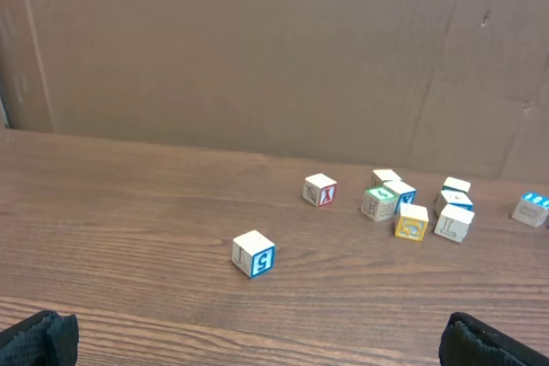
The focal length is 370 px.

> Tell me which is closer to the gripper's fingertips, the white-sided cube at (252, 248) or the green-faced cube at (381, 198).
the white-sided cube
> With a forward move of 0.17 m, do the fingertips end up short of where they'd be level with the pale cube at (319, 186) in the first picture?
yes
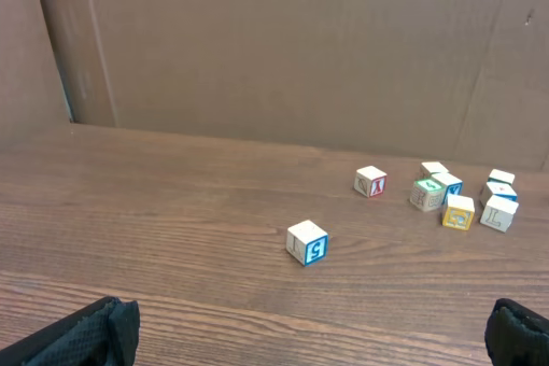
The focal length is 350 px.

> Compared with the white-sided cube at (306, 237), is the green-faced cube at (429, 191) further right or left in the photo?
right
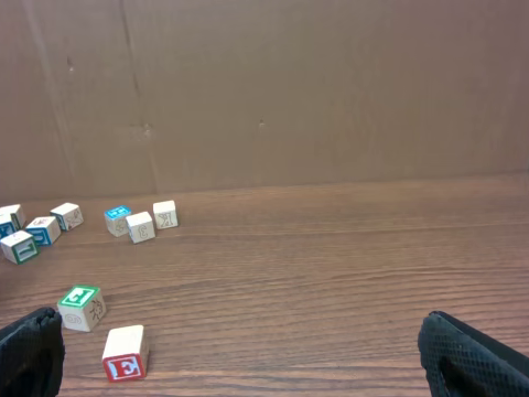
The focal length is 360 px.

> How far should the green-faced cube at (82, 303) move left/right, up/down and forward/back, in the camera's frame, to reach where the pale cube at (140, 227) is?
0.013 m to the right, 0.061 m up, 0.143 m forward
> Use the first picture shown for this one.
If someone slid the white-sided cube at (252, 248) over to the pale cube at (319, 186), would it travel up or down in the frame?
up
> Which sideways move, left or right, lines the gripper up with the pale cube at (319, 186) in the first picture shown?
right
